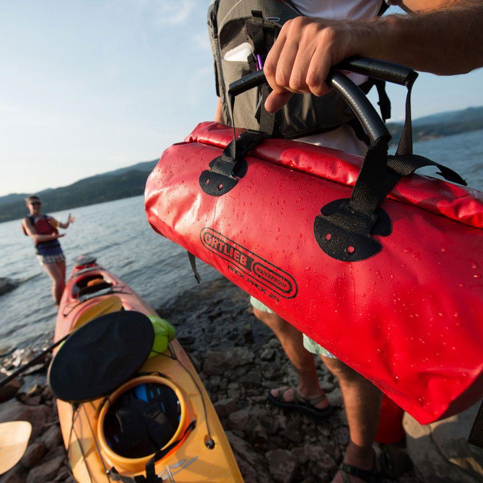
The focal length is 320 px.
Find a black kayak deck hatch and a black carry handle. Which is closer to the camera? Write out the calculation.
Black kayak deck hatch: pixel (100, 356), depth ≈ 112.1 cm
Black carry handle: pixel (338, 86), depth ≈ 55.8 cm
Comparison: 55.8 < 112.1
Closer to the camera: black carry handle
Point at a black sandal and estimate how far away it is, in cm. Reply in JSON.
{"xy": [301, 404], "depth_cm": 121.1}
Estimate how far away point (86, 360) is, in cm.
111.1
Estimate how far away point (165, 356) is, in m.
1.279
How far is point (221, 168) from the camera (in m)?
0.726
